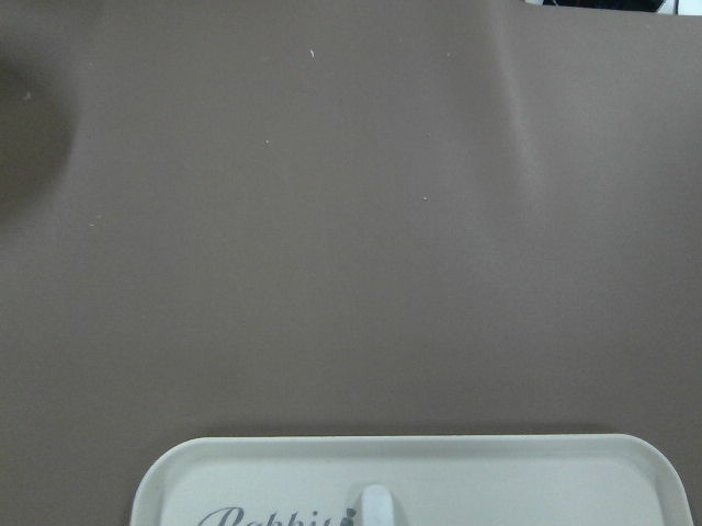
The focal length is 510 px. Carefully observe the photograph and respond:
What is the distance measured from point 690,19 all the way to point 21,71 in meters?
0.53

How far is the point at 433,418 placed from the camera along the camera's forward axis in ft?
0.93

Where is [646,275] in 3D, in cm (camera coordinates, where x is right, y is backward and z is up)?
(19.0, -32.8, -0.6)

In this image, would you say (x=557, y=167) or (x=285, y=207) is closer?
(x=285, y=207)

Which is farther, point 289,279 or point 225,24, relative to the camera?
point 225,24

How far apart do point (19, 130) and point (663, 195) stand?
1.451 feet

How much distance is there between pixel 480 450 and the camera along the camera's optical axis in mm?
273

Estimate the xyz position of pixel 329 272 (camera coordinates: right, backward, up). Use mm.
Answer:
(-14, -314, -4)

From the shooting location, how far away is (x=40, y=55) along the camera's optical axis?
0.37 m

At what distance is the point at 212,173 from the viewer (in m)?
0.34

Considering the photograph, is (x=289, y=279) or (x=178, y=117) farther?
(x=178, y=117)

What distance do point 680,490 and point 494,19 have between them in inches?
14.05

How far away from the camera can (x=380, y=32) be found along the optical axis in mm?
400

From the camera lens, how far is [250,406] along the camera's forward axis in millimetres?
279

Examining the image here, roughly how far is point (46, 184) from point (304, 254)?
0.563 ft

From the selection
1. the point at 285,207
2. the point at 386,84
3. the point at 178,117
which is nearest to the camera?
the point at 285,207

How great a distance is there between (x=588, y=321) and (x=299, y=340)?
17.6 centimetres

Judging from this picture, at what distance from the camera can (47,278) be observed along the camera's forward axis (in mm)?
300

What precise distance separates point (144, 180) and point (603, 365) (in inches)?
12.12

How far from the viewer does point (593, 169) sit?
1.181 feet

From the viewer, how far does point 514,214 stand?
13.40 inches

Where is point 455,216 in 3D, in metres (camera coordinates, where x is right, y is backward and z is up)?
(0.069, -0.336, 0.033)

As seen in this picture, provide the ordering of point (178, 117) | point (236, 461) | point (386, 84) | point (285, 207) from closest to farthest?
point (236, 461), point (285, 207), point (178, 117), point (386, 84)
